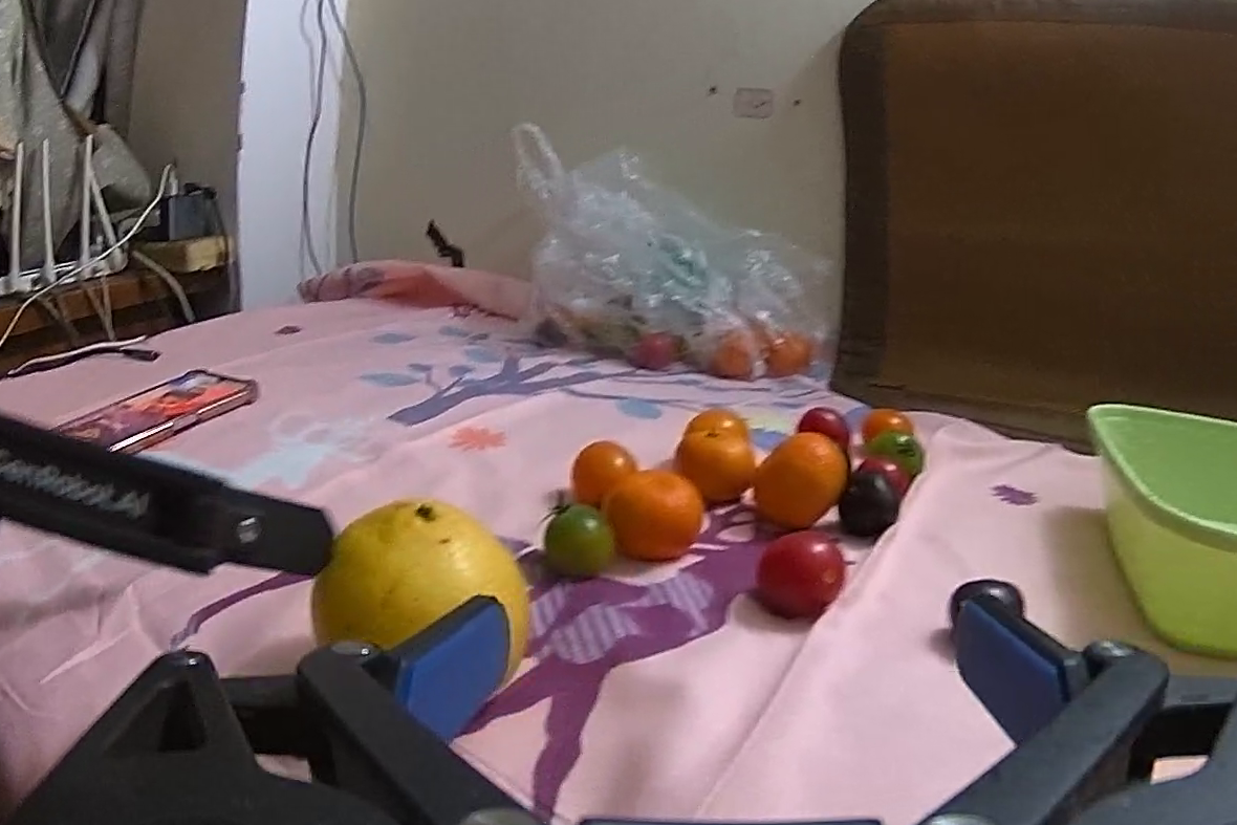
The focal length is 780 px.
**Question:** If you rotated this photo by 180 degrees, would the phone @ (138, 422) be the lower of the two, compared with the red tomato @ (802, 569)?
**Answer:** Yes.

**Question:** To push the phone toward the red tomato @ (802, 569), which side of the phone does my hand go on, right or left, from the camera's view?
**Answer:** Left.

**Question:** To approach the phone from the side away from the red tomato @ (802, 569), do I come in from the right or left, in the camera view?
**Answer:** Left.

